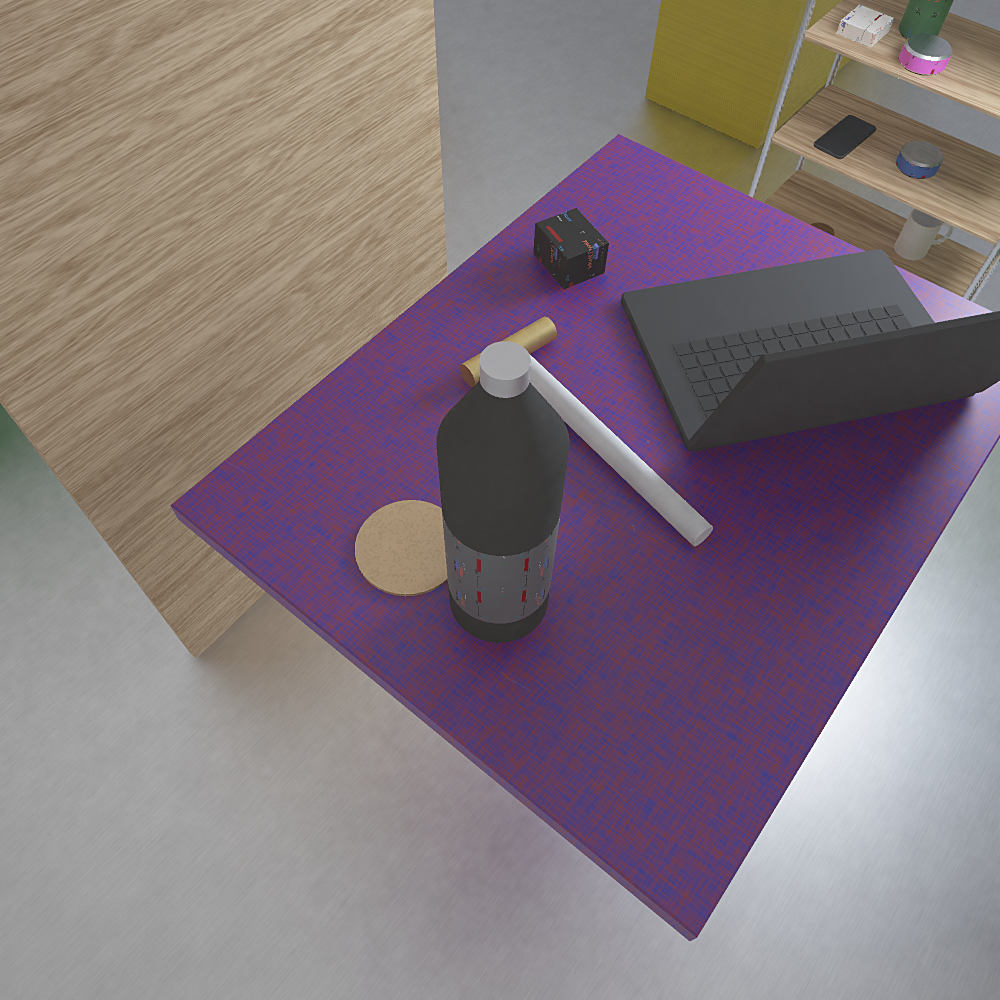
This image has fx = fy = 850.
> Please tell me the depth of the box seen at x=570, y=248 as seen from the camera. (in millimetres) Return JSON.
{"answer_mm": 938}
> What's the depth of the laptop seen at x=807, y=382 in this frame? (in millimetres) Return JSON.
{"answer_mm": 717}
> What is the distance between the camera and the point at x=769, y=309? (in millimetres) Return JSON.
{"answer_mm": 938}
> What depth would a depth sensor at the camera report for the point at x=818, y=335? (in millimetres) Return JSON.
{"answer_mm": 917}
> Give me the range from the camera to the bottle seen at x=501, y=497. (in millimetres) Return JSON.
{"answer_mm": 540}
